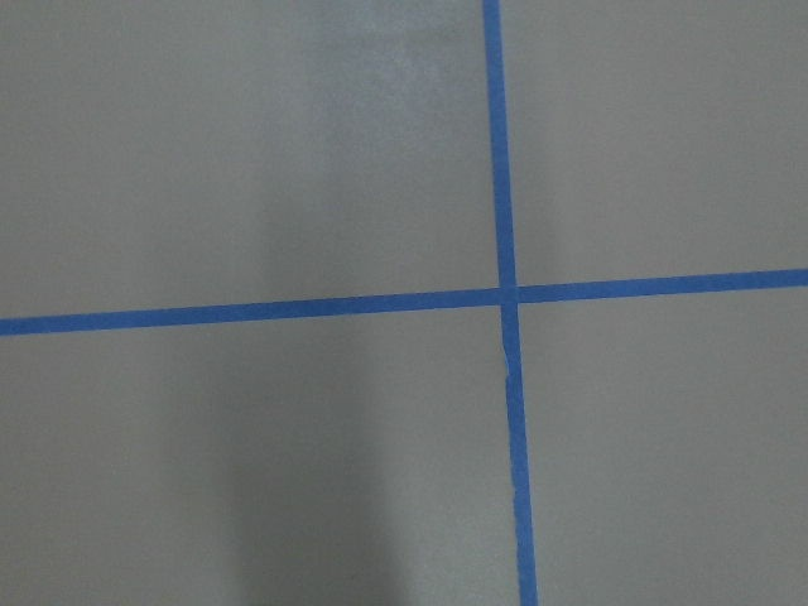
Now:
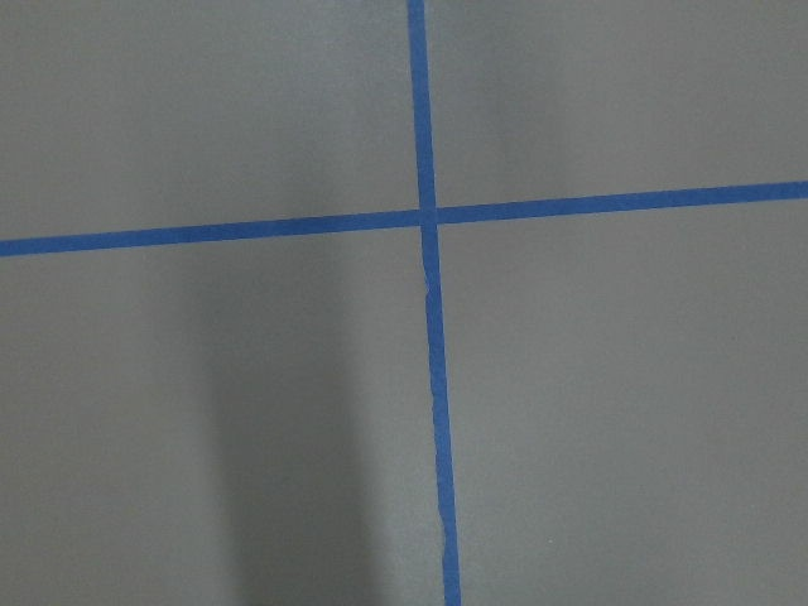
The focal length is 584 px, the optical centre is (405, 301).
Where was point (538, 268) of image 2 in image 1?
[624, 350]
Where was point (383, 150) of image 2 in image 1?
[461, 227]
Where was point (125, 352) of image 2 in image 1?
[184, 436]
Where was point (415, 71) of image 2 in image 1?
[495, 147]
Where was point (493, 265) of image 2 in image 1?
[576, 347]
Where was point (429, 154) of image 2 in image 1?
[510, 232]
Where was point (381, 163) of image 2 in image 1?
[460, 240]
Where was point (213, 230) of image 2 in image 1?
[283, 307]
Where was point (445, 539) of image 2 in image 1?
out of view
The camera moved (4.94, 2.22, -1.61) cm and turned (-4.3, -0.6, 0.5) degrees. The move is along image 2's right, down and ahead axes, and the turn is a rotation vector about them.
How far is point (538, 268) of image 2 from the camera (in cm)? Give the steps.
Match in image 1: (624, 350)
Lens distortion: small
Without the rotation = (624, 350) rotated by (4.3, 0.6, -0.5) degrees = (630, 304)
Shift in x = 630 - 538 = 92 px
Pixels from centre = 630 - 405 = 225 px
Depth = (focal length * move right - pixels from centre * move ahead) / shift = (584 * 4.94 - 225 * (-1.61)) / 92 = (2884.96 - (-362.25)) / 92 = 3247.21 / 92 = 35.3 cm
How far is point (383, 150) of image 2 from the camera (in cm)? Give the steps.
Match in image 1: (461, 227)
Lens distortion: small
Without the rotation = (461, 227) rotated by (4.3, 0.6, -0.5) degrees = (467, 181)
Shift in x = 467 - 383 = 84 px
Pixels from centre = 467 - 405 = 62 px
Depth = (focal length * move right - pixels from centre * move ahead) / shift = (584 * 4.94 - 62 * (-1.61)) / 84 = (2884.96 - (-99.82)) / 84 = 2984.78 / 84 = 35.5 cm
